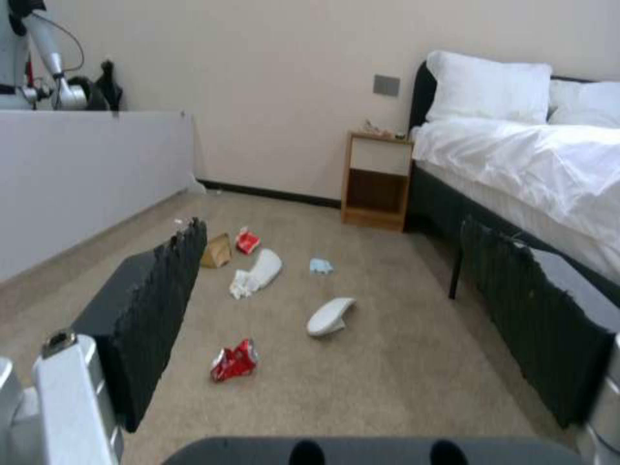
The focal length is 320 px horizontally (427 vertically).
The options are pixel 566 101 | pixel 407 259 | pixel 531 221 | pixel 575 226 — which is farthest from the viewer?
pixel 566 101

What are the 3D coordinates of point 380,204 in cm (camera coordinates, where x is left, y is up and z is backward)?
(-46.8, 13.9, -212.3)

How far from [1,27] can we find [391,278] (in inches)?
78.31

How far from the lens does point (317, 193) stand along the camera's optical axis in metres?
2.335

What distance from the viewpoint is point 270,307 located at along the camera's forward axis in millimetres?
1105

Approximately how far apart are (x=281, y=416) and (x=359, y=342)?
1.172 feet

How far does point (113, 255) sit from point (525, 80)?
2331 mm

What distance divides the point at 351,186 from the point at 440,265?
724 mm

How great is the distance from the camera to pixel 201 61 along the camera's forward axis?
2.181 meters

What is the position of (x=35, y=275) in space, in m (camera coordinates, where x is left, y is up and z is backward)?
(0.957, -0.114, -1.077)

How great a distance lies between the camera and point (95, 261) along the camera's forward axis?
1.214 m

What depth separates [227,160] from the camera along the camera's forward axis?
232.0cm

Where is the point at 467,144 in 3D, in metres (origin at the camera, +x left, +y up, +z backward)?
(-0.616, 0.257, -1.232)

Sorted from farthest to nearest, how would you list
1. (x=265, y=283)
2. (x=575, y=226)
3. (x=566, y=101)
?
1. (x=566, y=101)
2. (x=265, y=283)
3. (x=575, y=226)

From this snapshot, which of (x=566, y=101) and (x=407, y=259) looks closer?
(x=407, y=259)

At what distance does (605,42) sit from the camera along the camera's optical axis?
2.032 m

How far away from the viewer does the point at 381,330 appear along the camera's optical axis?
1.069 m

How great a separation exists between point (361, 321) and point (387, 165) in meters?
1.058

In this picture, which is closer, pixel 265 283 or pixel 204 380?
pixel 204 380

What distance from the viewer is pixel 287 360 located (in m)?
0.887

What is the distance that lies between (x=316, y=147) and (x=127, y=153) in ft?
3.951

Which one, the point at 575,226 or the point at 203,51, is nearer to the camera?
the point at 575,226

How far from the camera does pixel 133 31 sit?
2.159 meters
